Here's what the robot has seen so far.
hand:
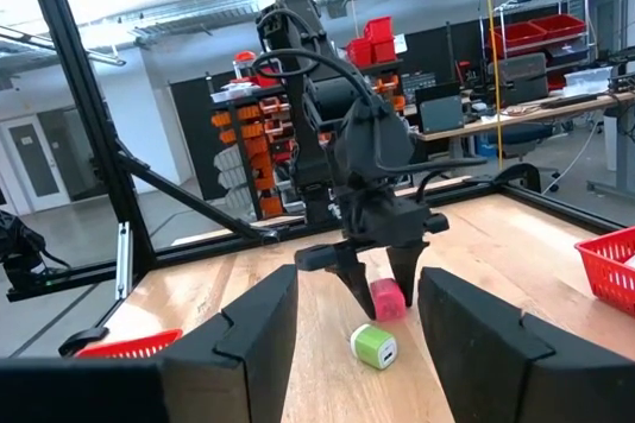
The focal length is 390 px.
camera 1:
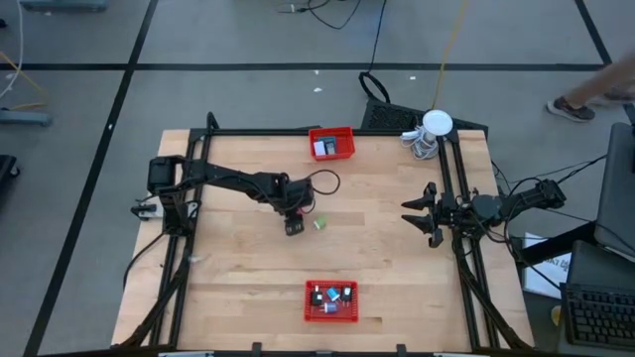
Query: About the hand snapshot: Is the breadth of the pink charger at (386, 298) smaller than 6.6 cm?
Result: yes
